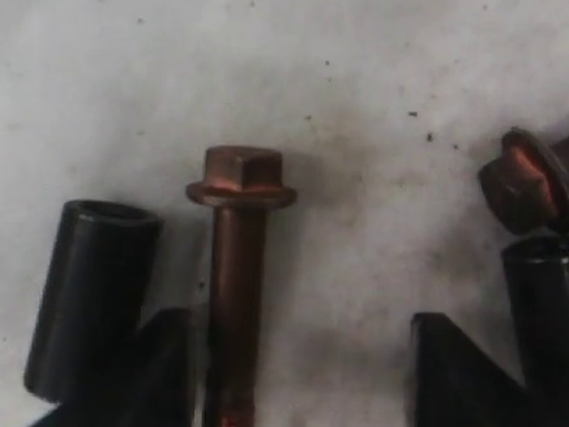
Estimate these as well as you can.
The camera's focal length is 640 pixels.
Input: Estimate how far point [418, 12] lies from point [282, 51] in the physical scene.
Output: Approximately 2.6 centimeters
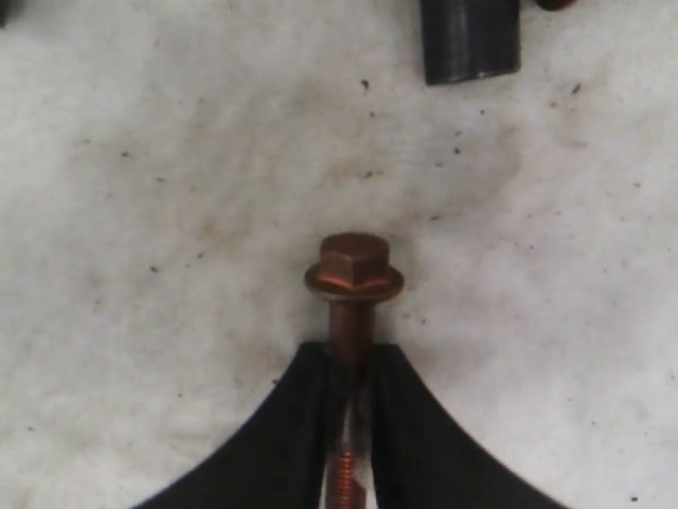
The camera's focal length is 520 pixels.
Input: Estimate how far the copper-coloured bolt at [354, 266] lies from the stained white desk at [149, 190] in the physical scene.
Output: Approximately 4.3 centimeters
